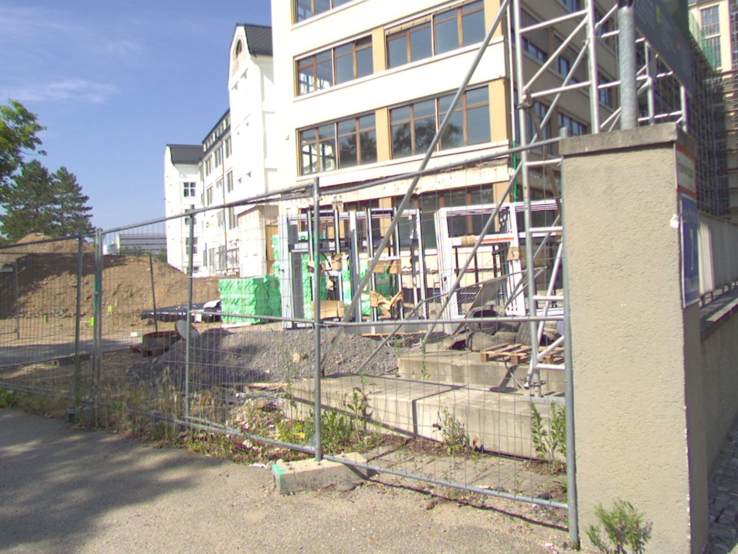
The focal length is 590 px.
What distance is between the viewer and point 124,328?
1787 cm

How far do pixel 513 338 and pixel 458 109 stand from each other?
10.8ft

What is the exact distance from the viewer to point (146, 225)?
562 centimetres

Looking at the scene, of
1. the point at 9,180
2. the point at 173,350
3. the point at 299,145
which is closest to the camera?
the point at 173,350

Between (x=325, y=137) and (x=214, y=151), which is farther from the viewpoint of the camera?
(x=214, y=151)

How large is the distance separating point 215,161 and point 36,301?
5541 centimetres

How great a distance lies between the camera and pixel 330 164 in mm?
35635

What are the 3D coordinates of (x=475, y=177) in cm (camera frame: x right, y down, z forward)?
(449, -409, 2517)

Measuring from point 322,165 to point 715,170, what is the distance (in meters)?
49.8

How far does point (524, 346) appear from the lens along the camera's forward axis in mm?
6826

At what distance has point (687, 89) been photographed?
7449mm

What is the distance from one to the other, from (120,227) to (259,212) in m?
38.2

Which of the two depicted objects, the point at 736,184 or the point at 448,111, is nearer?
the point at 448,111

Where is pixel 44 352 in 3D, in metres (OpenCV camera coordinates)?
(-7.33, 1.66, 13.03)

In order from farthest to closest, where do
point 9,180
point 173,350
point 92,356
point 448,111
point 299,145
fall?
point 299,145
point 9,180
point 92,356
point 173,350
point 448,111

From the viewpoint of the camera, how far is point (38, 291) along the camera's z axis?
73.0 ft

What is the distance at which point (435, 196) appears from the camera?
26.7 meters

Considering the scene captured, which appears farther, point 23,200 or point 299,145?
point 23,200

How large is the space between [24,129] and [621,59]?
26.7m

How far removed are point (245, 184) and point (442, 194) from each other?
23238 millimetres

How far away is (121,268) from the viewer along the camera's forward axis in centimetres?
2448

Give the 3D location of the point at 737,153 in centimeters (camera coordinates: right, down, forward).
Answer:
(4058, -1332, 6736)

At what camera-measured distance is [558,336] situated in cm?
770
